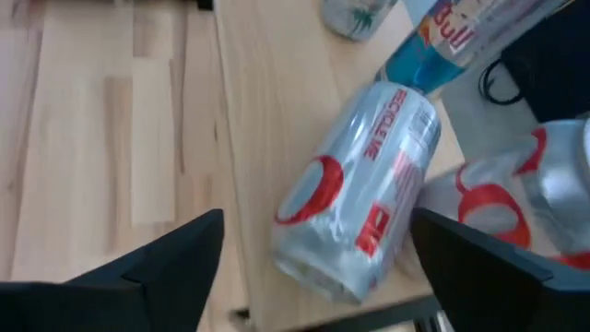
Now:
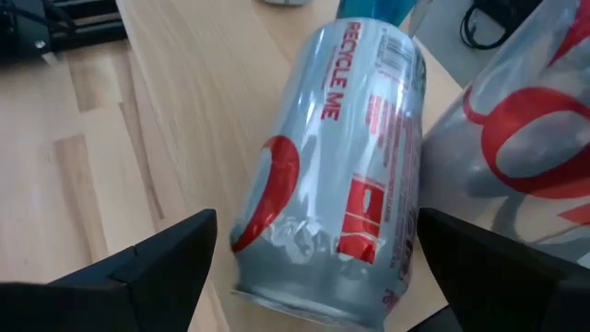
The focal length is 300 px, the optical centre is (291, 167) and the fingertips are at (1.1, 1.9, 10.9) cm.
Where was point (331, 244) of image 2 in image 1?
[352, 240]
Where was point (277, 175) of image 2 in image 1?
[325, 184]
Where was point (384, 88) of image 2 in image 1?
[409, 146]
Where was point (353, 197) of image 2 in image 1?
[371, 214]
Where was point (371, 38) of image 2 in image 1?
[411, 107]
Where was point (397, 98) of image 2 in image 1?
[415, 155]
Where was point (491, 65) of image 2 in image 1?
[487, 154]
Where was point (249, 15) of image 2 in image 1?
[317, 37]
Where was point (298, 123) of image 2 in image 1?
[342, 147]
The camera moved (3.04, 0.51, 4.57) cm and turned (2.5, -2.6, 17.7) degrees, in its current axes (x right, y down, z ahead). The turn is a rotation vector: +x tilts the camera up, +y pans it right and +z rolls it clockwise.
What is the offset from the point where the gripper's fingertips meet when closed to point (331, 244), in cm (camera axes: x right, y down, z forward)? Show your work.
Same point in image 1: (352, 240)
Lens distortion: small
With the camera's turn undone = (352, 240) rotated by (-2.5, 2.6, -17.7) degrees = (389, 230)
Shift in x = 389 - 331 = 58 px
Pixels from centre = 389 - 291 = 98 px
Depth = (focal length * move right - pixels from centre * move ahead) / shift = (300 * 3.04 - 98 * 4.57) / 58 = (912 - 447.86) / 58 = 464.14 / 58 = 8.0 cm
Right of the camera = (x - centre x) * depth / focal length = (331 - 291) * 8.0 / 300 = 1.1 cm
Down from the camera = (y - centre y) * depth / focal length = (244 - 167) * 8.0 / 300 = 2.1 cm
From the fingertips = (right, down, depth) - fingertips = (1.1, 2.1, 8.0) - (1.1, 1.9, 10.9) = (0.0, 0.2, -2.9) cm
Is that point where the fingertips would close? maybe
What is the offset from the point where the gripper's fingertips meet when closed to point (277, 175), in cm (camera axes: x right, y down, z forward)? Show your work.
Same point in image 1: (325, 184)
Lens distortion: small
With the camera's turn undone = (325, 184) rotated by (-2.5, 2.6, -17.7) degrees = (344, 184)
Shift in x = 344 - 277 = 67 px
Pixels from centre = 344 - 291 = 53 px
Depth = (focal length * move right - pixels from centre * move ahead) / shift = (300 * 3.04 - 53 * 4.57) / 67 = (912 - 242.21) / 67 = 669.79 / 67 = 10.0 cm
Right of the camera = (x - centre x) * depth / focal length = (277 - 291) * 10.0 / 300 = -0.5 cm
Down from the camera = (y - centre y) * depth / focal length = (175 - 167) * 10.0 / 300 = 0.3 cm
From the fingertips = (right, down, depth) - fingertips = (-0.5, 0.3, 10.0) - (1.1, 1.9, 10.9) = (-1.6, -1.6, -0.9) cm
Is that point where the fingertips would close? no
